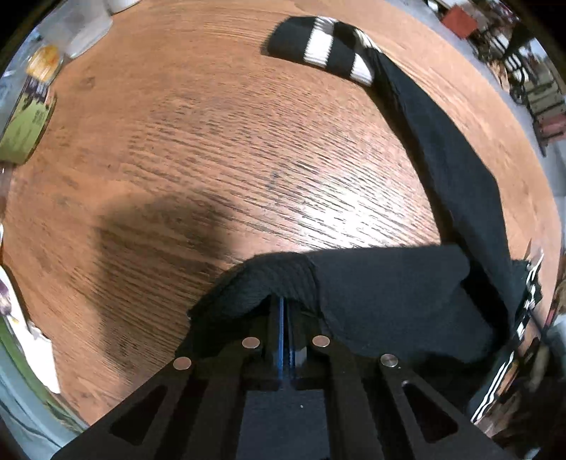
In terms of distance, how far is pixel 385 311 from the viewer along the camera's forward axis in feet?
0.415

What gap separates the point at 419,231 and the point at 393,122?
0.271 feet

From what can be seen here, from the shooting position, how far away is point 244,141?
0.142m

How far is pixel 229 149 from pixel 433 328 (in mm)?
204

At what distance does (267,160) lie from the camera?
0.141 metres

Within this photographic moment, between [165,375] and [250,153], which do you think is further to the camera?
[250,153]

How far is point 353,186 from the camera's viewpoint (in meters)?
0.136

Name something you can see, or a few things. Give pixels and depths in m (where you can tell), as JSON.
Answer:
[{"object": "black garment", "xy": [460, 166], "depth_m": 0.122}, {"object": "clear container", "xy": [81, 28]}, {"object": "green tin", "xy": [25, 120]}, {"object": "round wooden table", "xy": [212, 141], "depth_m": 0.145}]

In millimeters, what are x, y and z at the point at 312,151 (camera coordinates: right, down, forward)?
(21, -61, 137)

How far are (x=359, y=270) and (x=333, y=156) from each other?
77mm

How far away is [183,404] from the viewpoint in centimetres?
4.5

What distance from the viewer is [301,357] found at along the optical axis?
0.067 meters

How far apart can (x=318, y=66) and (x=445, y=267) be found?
0.184 m

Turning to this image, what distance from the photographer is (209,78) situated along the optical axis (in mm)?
140

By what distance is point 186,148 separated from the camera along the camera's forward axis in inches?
5.79

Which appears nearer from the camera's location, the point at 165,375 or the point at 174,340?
the point at 165,375

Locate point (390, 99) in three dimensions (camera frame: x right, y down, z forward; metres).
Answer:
(0.081, -0.105, 0.120)
